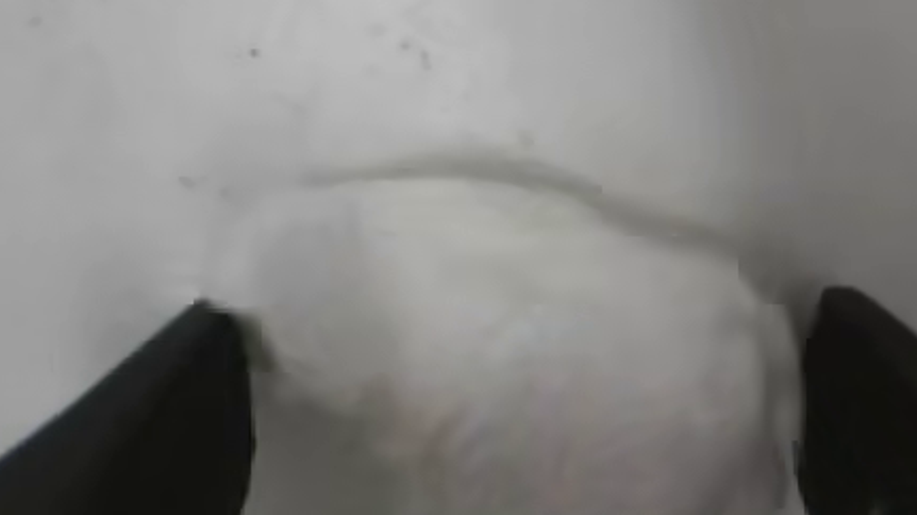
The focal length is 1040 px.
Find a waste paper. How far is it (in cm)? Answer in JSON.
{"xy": [524, 381], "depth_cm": 11.1}
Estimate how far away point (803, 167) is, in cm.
10.9
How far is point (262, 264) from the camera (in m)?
0.11
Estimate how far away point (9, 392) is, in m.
0.12
